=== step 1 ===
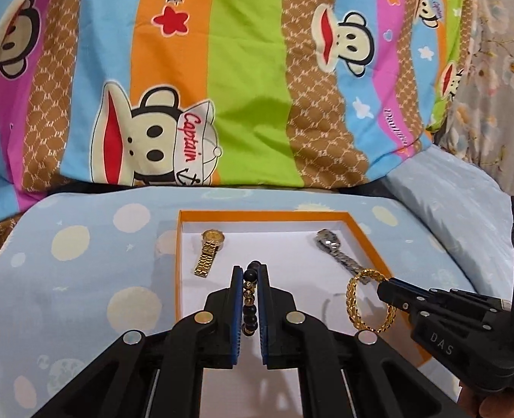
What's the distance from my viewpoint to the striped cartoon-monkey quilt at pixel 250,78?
~354 mm
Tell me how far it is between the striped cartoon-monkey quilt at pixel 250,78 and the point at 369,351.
~401 mm
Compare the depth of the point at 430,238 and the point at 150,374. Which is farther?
the point at 430,238
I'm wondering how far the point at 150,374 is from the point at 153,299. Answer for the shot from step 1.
~128 mm
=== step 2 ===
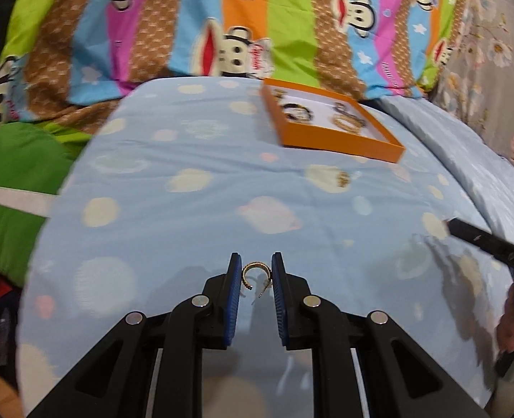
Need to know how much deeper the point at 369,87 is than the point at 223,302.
~437 mm
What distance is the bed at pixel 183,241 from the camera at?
~154 mm
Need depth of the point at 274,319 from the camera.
~129 mm
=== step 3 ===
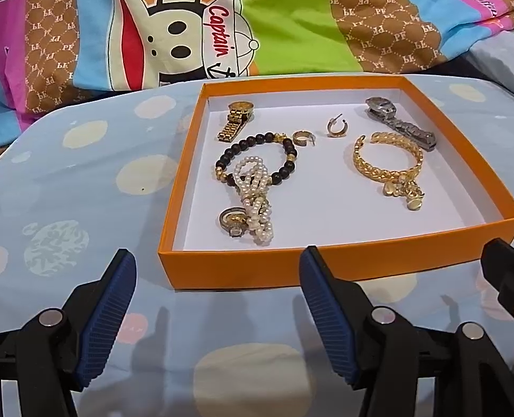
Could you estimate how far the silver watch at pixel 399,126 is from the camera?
~262 mm
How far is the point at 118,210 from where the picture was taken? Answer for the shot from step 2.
~158 mm
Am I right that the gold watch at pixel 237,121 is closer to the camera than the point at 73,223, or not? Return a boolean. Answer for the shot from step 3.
false
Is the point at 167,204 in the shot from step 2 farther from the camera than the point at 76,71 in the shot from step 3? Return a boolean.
false
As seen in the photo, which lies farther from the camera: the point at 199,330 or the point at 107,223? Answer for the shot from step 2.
the point at 107,223
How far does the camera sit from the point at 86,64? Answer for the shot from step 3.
~386 mm
